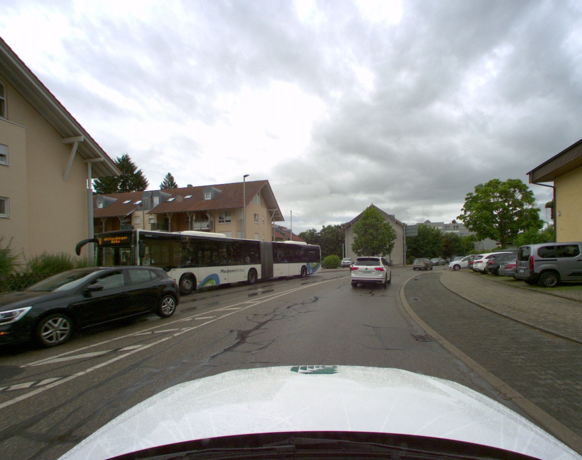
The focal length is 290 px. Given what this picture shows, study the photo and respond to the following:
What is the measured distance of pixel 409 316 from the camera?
722 cm

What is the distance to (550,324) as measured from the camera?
5.37 m

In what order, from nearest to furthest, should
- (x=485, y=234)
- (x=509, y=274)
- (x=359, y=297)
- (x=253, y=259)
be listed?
(x=359, y=297) → (x=509, y=274) → (x=253, y=259) → (x=485, y=234)

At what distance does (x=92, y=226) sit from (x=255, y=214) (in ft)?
76.3

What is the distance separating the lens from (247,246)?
57.1 ft

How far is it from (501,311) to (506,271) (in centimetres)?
911

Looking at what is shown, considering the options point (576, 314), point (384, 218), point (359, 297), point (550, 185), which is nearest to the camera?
point (576, 314)

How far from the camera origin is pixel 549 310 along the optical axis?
22.2 feet

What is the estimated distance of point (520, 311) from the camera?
690 cm

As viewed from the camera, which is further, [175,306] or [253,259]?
[253,259]

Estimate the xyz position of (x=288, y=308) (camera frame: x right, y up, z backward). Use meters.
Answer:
(-0.08, -2.40, -8.67)

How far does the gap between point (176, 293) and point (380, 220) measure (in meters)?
44.1

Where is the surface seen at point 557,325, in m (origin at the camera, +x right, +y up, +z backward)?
(5.40, -1.90, -5.32)

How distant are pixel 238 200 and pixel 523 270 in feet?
107

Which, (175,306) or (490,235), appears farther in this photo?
(490,235)

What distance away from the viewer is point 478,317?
6.64 m

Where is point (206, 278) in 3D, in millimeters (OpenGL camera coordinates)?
(-4143, -2387, -14329)

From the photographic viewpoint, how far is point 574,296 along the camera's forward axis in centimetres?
822

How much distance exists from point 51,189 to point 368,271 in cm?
2003

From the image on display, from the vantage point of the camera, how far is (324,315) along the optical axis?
7.47 meters

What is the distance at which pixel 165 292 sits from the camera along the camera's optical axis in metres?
7.97

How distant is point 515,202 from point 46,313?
43.2 meters

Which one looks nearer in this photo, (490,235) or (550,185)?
(550,185)
